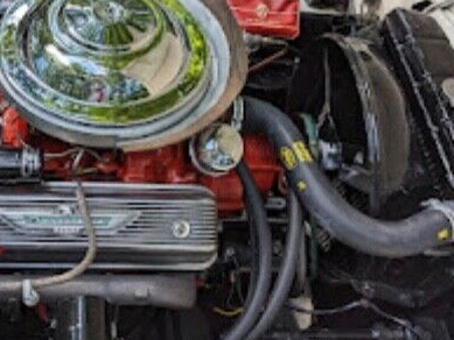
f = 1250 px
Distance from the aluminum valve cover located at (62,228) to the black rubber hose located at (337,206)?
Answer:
about 0.49 meters
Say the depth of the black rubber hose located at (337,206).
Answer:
about 2.22 meters
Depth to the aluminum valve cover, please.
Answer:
about 2.14 meters
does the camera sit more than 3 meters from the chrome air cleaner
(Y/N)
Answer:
N
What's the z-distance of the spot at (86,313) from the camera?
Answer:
about 2.06 meters
